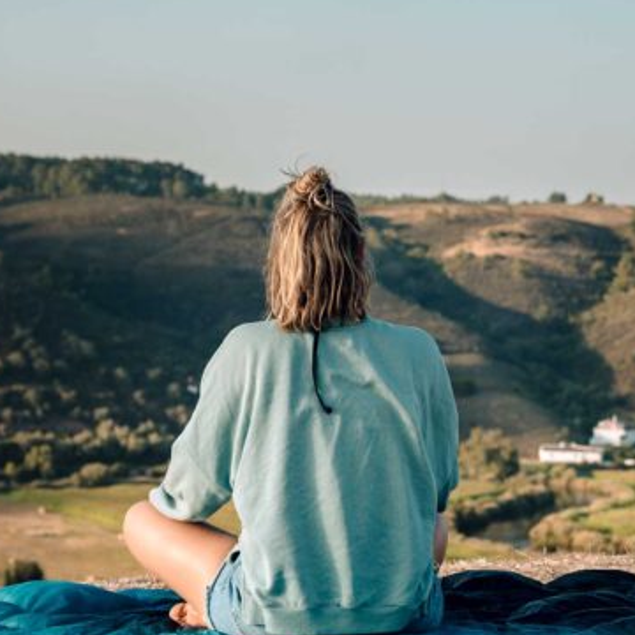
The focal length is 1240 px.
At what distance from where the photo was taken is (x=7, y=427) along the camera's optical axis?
48.0m

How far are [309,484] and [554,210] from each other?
71835 mm

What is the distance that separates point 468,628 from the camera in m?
4.44

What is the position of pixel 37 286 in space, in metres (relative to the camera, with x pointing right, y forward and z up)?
(-13.03, 57.78, 1.44)

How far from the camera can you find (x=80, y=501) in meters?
37.7

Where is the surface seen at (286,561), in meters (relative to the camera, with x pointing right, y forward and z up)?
(-0.10, 3.88, -0.76)

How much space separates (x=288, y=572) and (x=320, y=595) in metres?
0.16

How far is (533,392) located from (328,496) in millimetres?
51454

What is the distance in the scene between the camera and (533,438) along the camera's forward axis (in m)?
49.0

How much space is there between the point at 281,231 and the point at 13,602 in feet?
7.09

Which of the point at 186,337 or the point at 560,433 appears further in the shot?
the point at 186,337

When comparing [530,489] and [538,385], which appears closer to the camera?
[530,489]

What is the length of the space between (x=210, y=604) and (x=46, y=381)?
48.8 metres

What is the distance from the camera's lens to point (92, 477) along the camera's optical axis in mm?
42471

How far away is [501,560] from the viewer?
7878mm

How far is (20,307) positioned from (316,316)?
54.7 m

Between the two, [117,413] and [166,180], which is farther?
[166,180]

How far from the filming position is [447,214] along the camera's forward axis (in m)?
75.1

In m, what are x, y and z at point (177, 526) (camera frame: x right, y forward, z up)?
(-0.47, 4.22, -0.71)

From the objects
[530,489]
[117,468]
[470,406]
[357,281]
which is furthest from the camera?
[470,406]

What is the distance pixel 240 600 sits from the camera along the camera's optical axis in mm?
4099

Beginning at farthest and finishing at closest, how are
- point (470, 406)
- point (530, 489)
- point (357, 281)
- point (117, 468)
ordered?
point (470, 406) → point (117, 468) → point (530, 489) → point (357, 281)

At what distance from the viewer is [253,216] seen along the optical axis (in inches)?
2786
